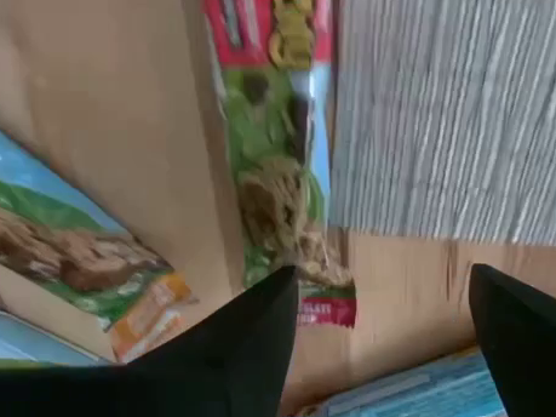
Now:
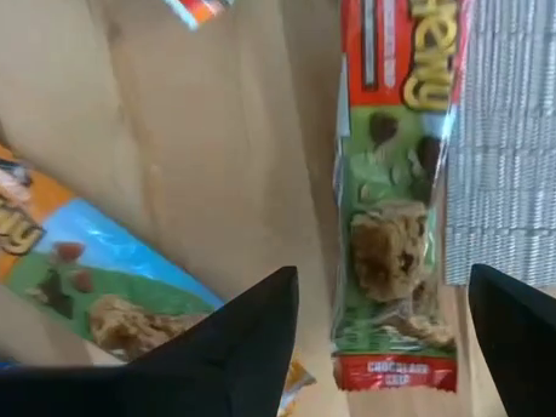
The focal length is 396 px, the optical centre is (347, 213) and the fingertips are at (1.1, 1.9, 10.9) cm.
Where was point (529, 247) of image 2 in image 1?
[408, 199]
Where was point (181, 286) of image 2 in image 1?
[66, 200]
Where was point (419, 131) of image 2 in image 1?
[288, 90]
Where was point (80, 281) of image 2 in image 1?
out of view
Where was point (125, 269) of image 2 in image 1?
[4, 178]
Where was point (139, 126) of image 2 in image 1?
[21, 33]
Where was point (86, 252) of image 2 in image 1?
out of view
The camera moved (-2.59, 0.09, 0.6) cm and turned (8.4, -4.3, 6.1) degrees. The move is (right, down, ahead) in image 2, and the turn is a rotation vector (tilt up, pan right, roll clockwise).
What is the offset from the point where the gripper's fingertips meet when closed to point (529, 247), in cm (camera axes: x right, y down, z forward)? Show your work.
Same point in image 1: (408, 199)
Lens distortion: small
With the camera's turn undone = (408, 199) rotated by (-8.4, 4.3, -6.1) degrees = (440, 249)
Parallax in x = 440 − 529 = -89 px
Pixels from centre = 440 − 347 = 93 px
Depth = (focal length × move right − pixels from centre × move ahead) / parallax = (396 × (-2.59) − 93 × 0.6) / (-89) = (-1025.64 − 55.8) / (-89) = -1081.44 / (-89) = 12.2 cm
Right of the camera = (x − centre x) × depth / focal length = (529 − 347) × 12.2 / 396 = 5.6 cm
Down from the camera = (y − centre y) × depth / focal length = (247 − 213) × 12.2 / 396 = 1.0 cm
From the fingertips = (right, down, depth) − fingertips = (5.6, 1.0, 12.2) − (1.1, 1.9, 10.9) = (4.5, -0.9, 1.3) cm
If I closed now, would that point be between the fingertips? maybe
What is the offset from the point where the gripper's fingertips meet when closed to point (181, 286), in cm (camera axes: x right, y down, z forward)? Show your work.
Same point in image 1: (66, 200)
Lens distortion: small
With the camera's turn undone = (66, 200) rotated by (-8.4, 4.3, -6.1) degrees = (109, 285)
Parallax in x = 109 − 181 = -72 px
Pixels from centre = 109 − 347 = -238 px
Depth = (focal length × move right − pixels from centre × move ahead) / parallax = (396 × (-2.59) − (-238) × 0.6) / (-72) = (-1025.64 − (-142.8)) / (-72) = -882.84 / (-72) = 12.3 cm
Right of the camera = (x − centre x) × depth / focal length = (181 − 347) × 12.3 / 396 = -5.2 cm
Down from the camera = (y − centre y) × depth / focal length = (286 − 213) × 12.3 / 396 = 2.3 cm
From the fingertips = (right, down, depth) − fingertips = (-5.2, 2.3, 12.3) − (1.1, 1.9, 10.9) = (-6.3, 0.4, 1.4) cm
If I closed now, would that point be between the fingertips? no
